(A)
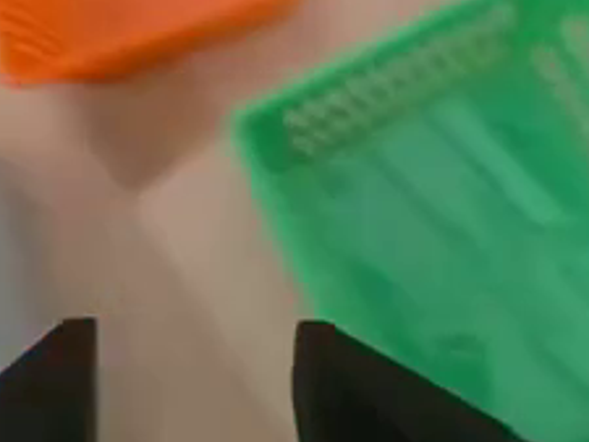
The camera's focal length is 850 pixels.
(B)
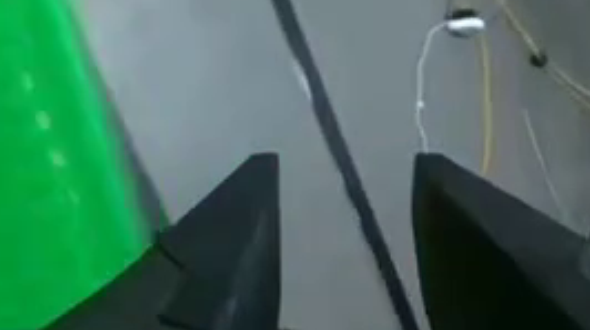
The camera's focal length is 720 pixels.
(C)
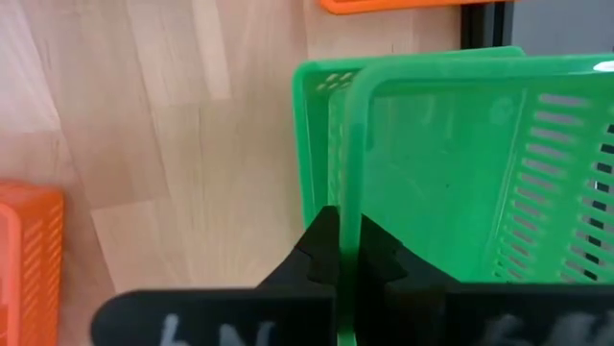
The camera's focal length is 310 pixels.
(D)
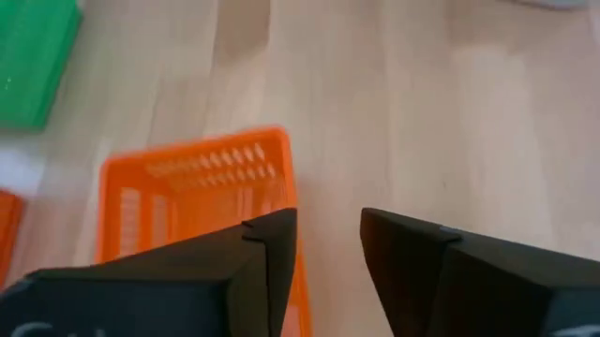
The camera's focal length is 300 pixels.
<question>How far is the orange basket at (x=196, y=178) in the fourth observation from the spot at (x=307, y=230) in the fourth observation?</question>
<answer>~9.2 cm</answer>
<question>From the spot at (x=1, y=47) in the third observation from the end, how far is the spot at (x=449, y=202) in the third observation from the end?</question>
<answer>~11.2 cm</answer>
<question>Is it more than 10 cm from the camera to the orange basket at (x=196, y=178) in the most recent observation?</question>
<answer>yes</answer>
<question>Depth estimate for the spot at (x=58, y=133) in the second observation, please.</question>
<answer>~15.9 cm</answer>
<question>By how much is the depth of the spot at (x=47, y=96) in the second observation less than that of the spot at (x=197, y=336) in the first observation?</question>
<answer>14.6 cm</answer>
